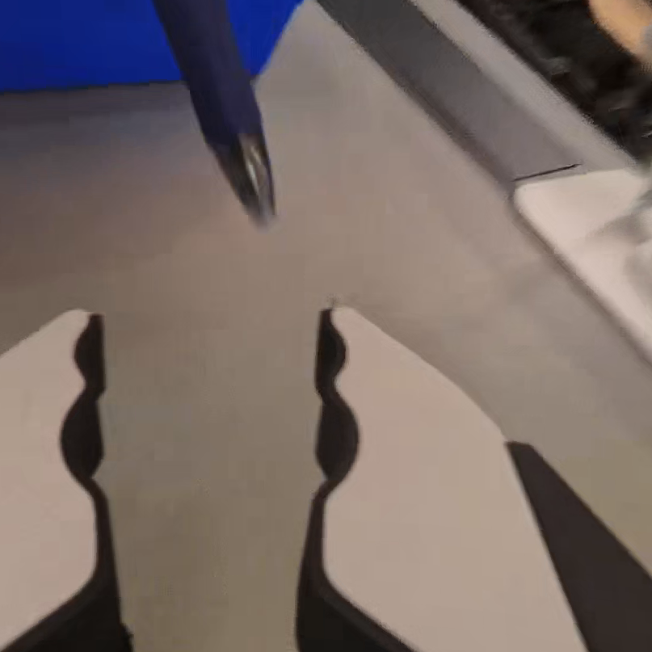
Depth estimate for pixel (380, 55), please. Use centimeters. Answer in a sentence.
The distance from the camera to pixel (380, 55) is 52.8 cm.
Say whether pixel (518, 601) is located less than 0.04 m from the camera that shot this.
No
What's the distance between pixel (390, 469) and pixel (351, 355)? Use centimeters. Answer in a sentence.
Pixel (390, 469) and pixel (351, 355) sit about 2.8 cm from each other.
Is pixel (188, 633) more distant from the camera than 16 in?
No
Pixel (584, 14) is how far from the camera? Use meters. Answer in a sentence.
The camera sees pixel (584, 14) at a depth of 2.967 m.
